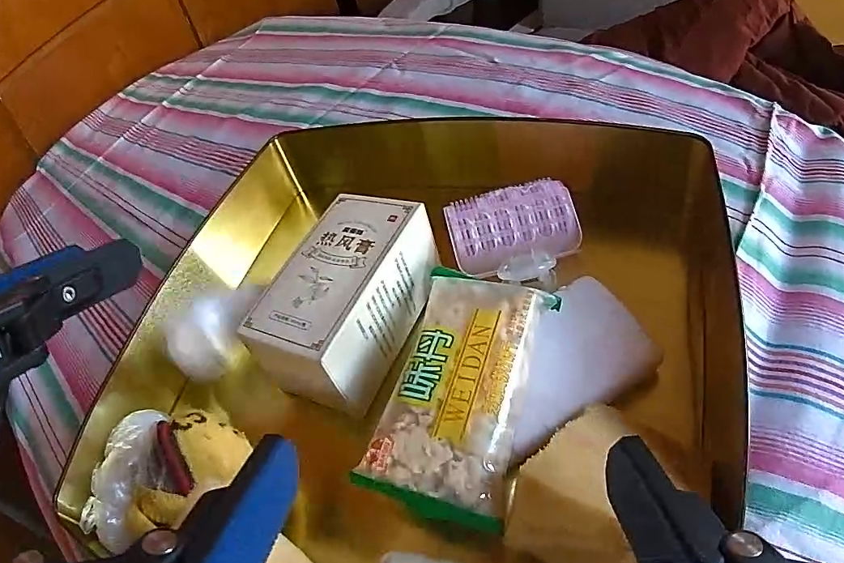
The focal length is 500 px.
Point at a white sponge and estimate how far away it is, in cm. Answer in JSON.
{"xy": [586, 363], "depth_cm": 20.1}
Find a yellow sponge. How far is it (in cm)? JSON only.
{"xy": [575, 508], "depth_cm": 13.4}
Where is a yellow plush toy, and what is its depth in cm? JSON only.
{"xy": [185, 459], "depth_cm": 17.0}
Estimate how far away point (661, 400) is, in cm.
20.4
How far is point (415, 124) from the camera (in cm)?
28.2
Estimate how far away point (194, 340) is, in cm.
23.1
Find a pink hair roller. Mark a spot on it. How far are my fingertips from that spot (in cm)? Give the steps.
Where the fingertips would meet: at (454, 443), depth ≈ 12.9 cm
Pink hair roller: at (512, 223), depth ≈ 24.2 cm
Forward = object depth - fingertip depth = 24.2 - 12.9 = 11.3 cm
Right of the fingertips ≈ 2.9 cm
Down from the fingertips ≈ -7.7 cm
Total distance = √(forward² + right² + down²) = √(11.3² + 2.9² + (-7.7)²) = 14.0 cm
